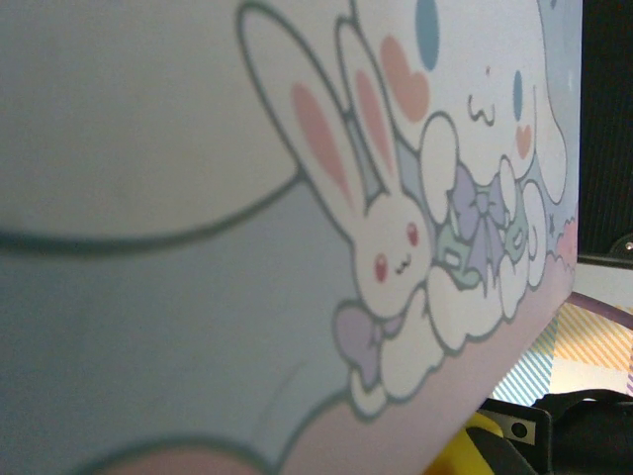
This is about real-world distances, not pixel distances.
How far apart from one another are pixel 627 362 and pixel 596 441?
0.438m

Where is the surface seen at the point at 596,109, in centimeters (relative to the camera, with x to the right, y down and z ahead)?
(26.7, -12.1, 35.8)

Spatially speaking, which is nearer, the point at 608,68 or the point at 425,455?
the point at 425,455

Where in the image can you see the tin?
[248, 198]

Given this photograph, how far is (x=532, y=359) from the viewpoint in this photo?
0.577 meters

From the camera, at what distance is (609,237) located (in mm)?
360

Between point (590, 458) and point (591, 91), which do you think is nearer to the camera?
point (590, 458)

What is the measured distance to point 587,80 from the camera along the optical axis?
36.0 cm

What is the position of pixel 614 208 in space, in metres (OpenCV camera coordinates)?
(0.282, -0.028, 0.357)

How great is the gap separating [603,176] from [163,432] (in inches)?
17.20

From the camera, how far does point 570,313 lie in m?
0.557

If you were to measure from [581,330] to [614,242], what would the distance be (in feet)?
0.825

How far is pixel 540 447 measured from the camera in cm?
15.8

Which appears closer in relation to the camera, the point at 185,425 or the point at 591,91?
the point at 185,425

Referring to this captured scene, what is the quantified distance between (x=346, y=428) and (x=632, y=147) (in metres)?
0.423

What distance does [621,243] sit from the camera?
0.356 metres

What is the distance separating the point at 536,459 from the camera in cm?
15.5

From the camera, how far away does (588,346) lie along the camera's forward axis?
544 millimetres
